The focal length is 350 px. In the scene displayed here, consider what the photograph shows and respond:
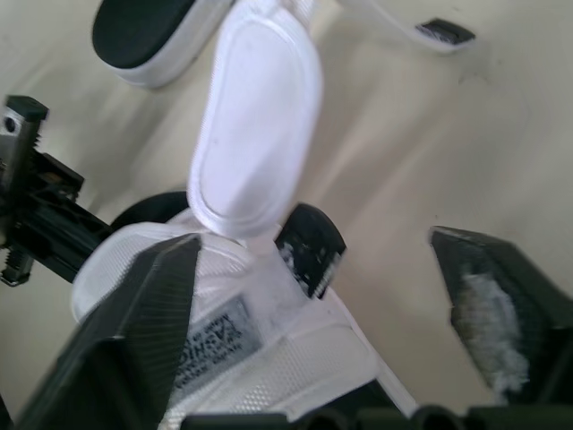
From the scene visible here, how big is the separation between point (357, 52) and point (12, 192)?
0.19 m

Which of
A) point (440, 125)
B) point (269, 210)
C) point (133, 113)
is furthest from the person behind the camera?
point (133, 113)

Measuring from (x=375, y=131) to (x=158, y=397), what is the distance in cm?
15.2

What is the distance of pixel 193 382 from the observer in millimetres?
104

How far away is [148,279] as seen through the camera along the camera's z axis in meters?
0.07

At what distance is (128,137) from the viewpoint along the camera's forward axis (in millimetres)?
256

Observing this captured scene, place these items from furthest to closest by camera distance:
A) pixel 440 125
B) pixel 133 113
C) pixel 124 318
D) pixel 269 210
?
pixel 133 113 → pixel 440 125 → pixel 269 210 → pixel 124 318

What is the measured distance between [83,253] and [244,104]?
0.393ft

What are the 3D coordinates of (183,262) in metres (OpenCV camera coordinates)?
(-0.026, 0.011, 0.087)

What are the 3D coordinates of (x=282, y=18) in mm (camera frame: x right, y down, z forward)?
(-2, -70, 118)

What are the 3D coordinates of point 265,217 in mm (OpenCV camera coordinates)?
(-7, -1, 117)

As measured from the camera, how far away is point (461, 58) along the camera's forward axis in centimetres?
16.7

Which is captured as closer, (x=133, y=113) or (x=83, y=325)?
(x=83, y=325)

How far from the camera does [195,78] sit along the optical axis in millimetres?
239

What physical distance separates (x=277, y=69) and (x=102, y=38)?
17.8 cm

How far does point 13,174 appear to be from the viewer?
6.02 inches

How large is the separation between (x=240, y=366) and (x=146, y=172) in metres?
0.18

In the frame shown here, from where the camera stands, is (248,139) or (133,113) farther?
(133,113)

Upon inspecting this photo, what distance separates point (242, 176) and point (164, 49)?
14.3 cm

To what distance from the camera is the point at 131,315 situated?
6.3cm

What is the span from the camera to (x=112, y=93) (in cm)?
27.4

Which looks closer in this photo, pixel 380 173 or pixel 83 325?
pixel 83 325

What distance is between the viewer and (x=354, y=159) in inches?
7.00
